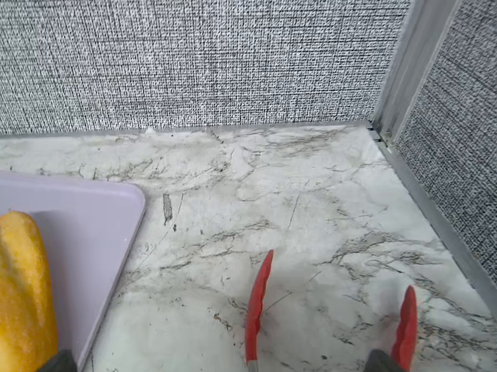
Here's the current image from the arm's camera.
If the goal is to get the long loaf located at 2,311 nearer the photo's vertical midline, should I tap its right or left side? Left.
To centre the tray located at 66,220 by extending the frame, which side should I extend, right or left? Left.
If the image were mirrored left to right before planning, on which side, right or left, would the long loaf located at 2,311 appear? Right.
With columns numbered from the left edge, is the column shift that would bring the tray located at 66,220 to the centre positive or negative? Positive.
